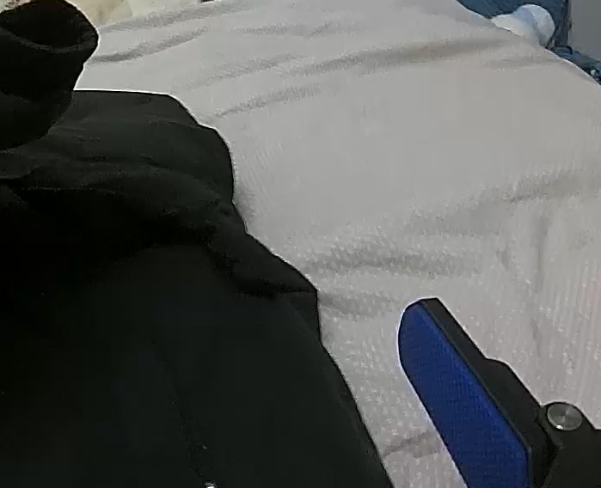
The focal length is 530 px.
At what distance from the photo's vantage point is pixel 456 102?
52.7 centimetres

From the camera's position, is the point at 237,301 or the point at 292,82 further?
the point at 292,82

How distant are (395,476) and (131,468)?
0.127 meters

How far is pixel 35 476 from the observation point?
0.652 ft

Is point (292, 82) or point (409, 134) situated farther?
point (292, 82)

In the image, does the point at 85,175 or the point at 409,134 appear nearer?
the point at 85,175

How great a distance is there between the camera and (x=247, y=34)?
672 millimetres

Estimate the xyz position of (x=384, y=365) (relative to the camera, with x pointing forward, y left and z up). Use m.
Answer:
(0.296, -0.050, -0.070)

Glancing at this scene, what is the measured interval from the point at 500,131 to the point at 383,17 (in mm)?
305

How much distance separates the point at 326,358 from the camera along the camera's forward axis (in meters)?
0.258

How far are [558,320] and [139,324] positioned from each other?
263mm

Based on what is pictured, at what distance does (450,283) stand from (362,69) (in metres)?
0.341

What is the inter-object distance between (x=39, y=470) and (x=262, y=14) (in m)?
0.670

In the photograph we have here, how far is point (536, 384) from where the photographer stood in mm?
284

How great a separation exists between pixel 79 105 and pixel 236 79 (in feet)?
0.632

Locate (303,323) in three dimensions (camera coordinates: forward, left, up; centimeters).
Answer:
(27.5, -0.3, -4.2)

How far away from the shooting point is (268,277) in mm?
295

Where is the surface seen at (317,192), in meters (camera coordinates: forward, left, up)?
(0.430, -0.014, 0.042)

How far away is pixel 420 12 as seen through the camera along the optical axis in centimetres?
70.8

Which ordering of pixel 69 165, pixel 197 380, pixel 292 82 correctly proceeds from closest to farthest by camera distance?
1. pixel 197 380
2. pixel 69 165
3. pixel 292 82

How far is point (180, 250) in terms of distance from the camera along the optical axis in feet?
1.034

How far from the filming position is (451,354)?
10.3 cm

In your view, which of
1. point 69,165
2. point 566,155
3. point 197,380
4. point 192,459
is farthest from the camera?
point 566,155
